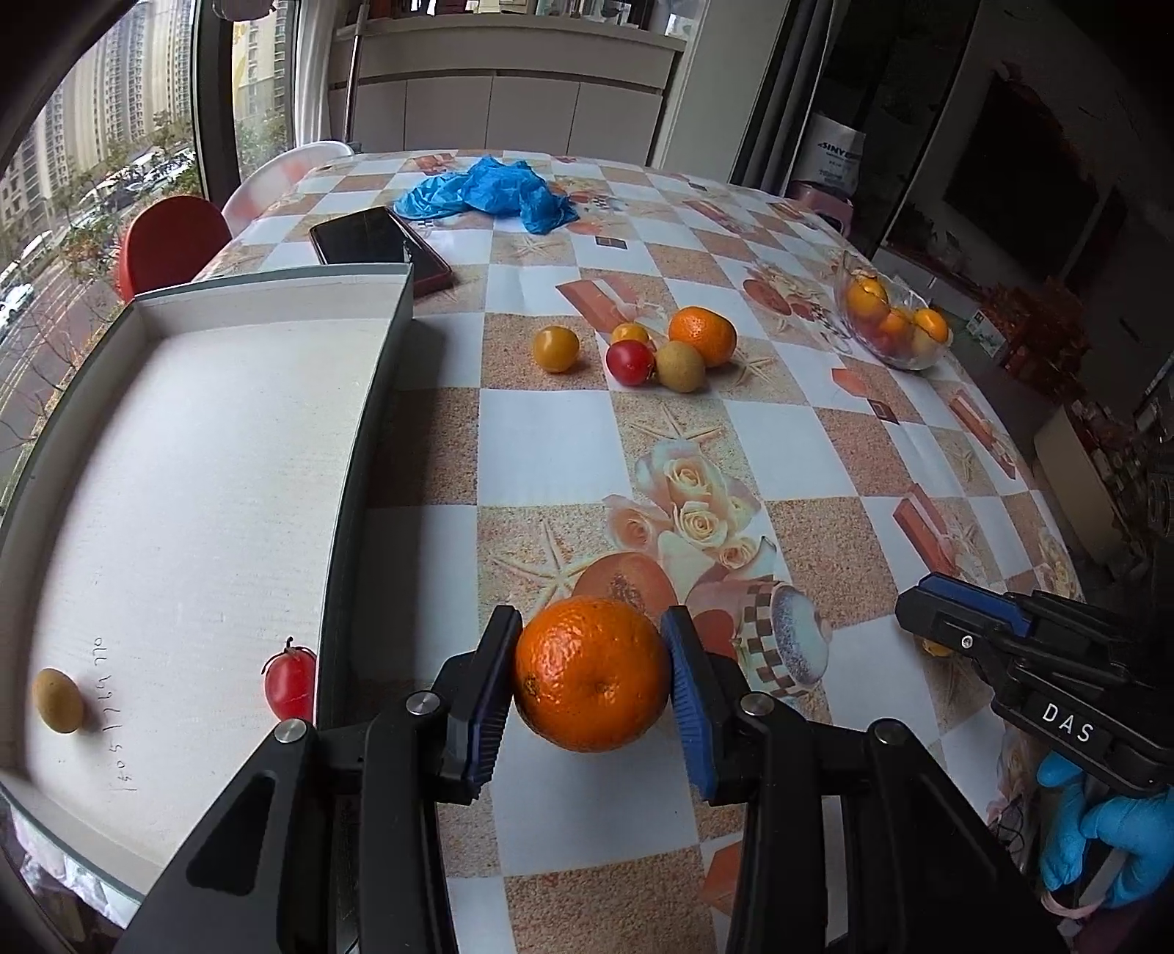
Scanning the photo from the right edge inward, does the phone show up later than the red tomato at pixel x=629, y=362?
yes
Suppose the phone and the tan fruit at pixel x=679, y=365 trade spots. Would the phone then be the one farther right in the image?
yes
